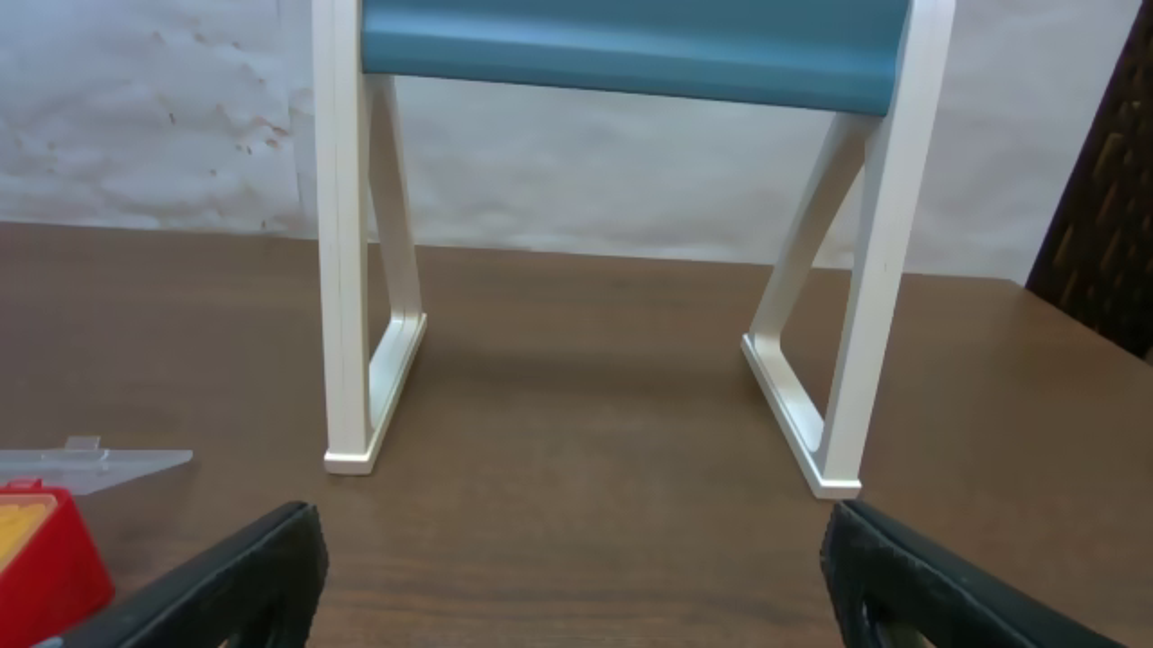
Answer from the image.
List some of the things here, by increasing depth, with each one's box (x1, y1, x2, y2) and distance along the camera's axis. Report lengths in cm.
red plastic box: [0, 481, 113, 648]; 22.8 cm
clear plastic piece: [0, 437, 193, 495]; 31.7 cm
dark brown woven panel: [1027, 2, 1153, 356]; 70.2 cm

